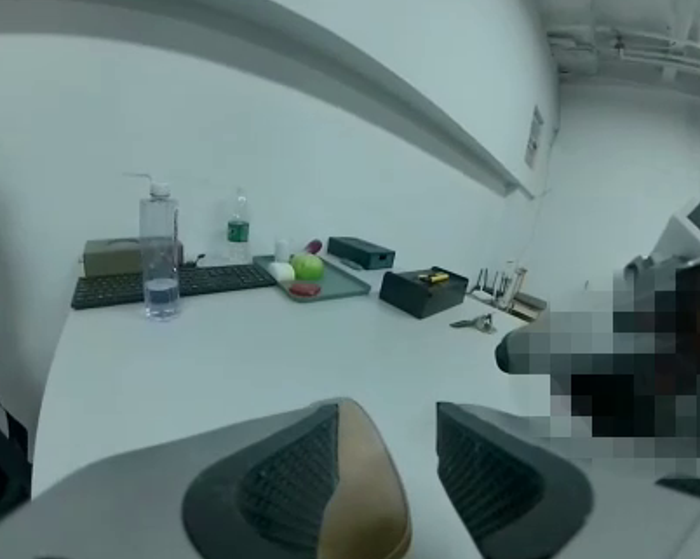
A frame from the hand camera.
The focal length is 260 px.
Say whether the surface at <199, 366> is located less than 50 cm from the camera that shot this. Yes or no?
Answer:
yes
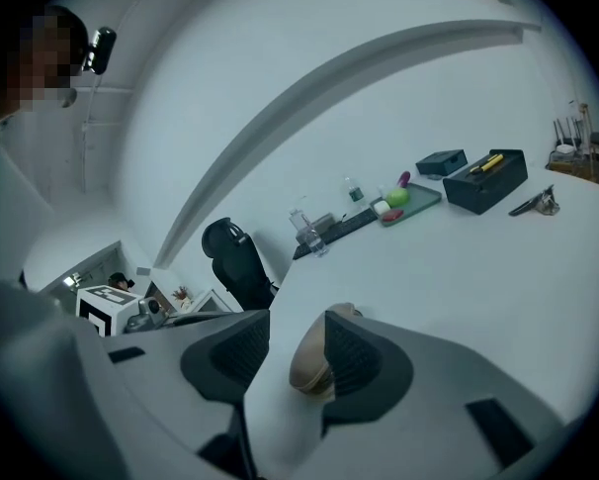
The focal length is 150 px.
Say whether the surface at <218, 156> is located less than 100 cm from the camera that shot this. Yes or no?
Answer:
yes
